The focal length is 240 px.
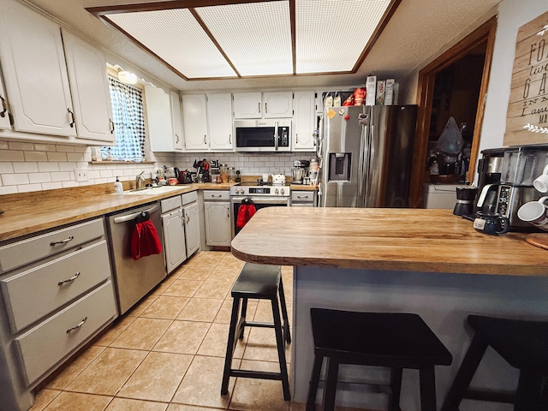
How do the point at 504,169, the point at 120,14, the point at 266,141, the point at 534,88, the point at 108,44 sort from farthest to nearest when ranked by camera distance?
1. the point at 266,141
2. the point at 108,44
3. the point at 120,14
4. the point at 534,88
5. the point at 504,169

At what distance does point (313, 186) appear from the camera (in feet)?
10.2

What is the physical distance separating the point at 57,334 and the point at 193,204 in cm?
186

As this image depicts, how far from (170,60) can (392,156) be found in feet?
8.04

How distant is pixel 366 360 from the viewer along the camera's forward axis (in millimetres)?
743

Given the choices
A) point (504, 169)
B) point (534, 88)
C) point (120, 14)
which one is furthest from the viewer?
point (120, 14)

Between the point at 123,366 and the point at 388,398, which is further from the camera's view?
the point at 123,366

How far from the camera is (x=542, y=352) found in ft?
2.52

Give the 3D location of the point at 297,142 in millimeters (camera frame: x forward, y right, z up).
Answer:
(3264, 325, 868)

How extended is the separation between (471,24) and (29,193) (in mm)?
3524

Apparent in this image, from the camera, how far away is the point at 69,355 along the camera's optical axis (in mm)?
1433

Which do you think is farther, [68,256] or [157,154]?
[157,154]

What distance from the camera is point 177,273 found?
8.87ft

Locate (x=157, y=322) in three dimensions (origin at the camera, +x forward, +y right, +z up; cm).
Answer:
(188, -93, -93)

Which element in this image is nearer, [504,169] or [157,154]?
[504,169]

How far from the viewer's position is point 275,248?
0.85 metres

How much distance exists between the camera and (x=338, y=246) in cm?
86

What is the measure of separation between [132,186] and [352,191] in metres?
2.55

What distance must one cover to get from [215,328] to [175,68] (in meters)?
2.53

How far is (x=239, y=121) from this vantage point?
3242 mm

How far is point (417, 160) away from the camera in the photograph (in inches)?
102

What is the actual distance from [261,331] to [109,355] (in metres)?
1.01

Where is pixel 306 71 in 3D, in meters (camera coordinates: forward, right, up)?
(2.58, 0.35, 1.46)
